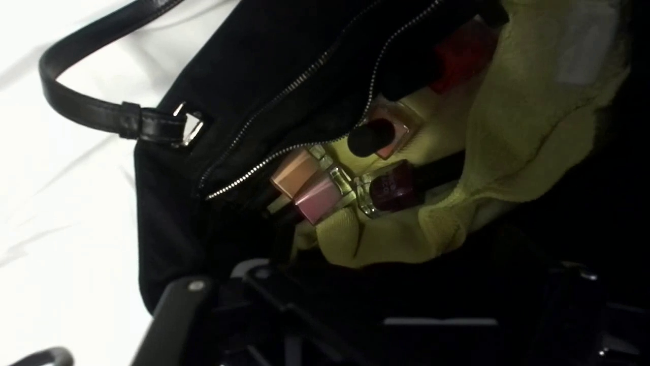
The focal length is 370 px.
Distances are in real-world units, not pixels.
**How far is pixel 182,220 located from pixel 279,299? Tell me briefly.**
About 0.114 metres.

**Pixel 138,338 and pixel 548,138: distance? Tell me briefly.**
Around 0.454 metres.

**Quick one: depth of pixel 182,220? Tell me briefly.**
Approximately 0.195 metres.

